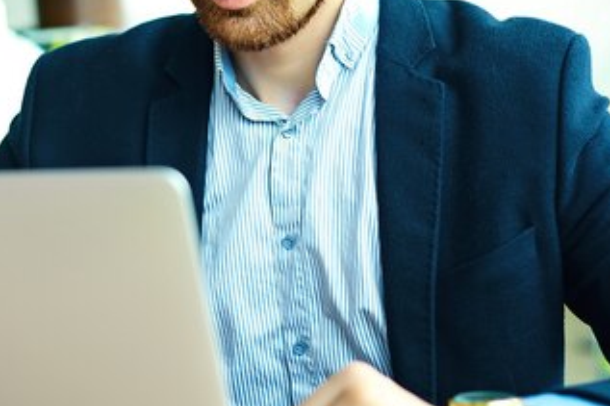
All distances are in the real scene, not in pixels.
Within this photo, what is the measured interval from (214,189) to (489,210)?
31cm

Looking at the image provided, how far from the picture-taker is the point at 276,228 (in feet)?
5.04

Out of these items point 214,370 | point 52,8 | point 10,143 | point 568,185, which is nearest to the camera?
point 214,370

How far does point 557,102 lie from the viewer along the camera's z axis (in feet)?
4.76

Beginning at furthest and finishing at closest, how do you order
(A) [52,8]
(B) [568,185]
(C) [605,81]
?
1. (C) [605,81]
2. (A) [52,8]
3. (B) [568,185]

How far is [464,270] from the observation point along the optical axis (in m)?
1.42

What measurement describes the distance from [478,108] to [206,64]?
31 centimetres

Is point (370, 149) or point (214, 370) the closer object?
point (214, 370)

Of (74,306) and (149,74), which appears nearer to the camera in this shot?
(74,306)

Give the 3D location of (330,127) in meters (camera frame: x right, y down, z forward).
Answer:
(0.03, -0.08, 1.55)

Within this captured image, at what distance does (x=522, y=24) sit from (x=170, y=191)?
0.83 meters

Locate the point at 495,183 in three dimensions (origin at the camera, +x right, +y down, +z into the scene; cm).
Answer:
(18, -2, 143)

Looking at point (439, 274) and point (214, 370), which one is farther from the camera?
point (439, 274)

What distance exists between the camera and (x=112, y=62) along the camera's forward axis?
165 cm

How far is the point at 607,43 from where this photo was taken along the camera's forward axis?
5.54 m

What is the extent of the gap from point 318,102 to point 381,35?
10 centimetres

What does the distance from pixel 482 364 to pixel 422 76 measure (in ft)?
0.96

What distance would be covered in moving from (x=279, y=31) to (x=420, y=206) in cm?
22

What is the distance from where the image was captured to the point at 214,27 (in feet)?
4.76

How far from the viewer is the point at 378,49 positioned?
5.02ft

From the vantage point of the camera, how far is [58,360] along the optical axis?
0.82 m

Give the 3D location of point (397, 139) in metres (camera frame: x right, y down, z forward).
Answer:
(0.09, -0.06, 1.48)

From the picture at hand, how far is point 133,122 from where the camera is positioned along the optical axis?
1597mm
